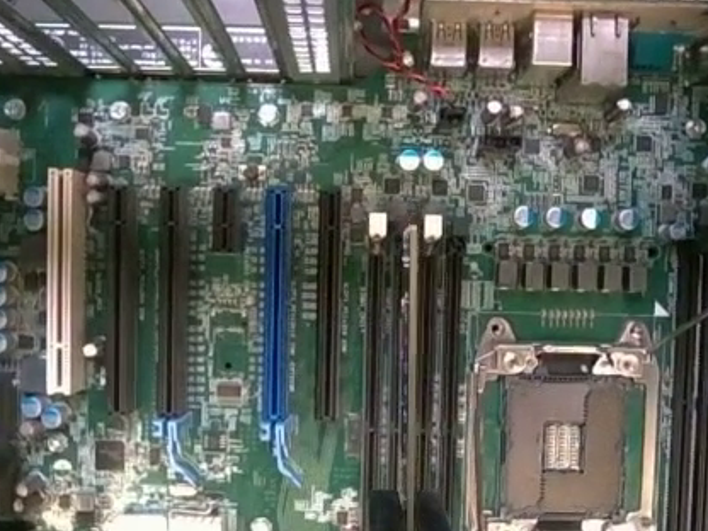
What's the distance to pixel (113, 433) from the camera position (m)? Tell me briefly.
It's about 0.265 meters away.
What's the distance to pixel (358, 426) from the camera position (m)? Tell me briefly.
It's about 0.266 meters away.
What's the distance to the socket seen at (560, 436) from the camera position (m)? Tell me briefly.
It's about 0.266 meters away.
What's the distance to pixel (211, 33) from the camera position (m)? Tell me briefly.
It's about 0.223 meters away.
What's the distance to pixel (458, 417) from the camera position (m)? Tell me briefly.
It's about 0.265 meters away.
What's the distance to pixel (165, 225) from the camera position (m)? Tell me briefly.
It's about 0.258 meters away.
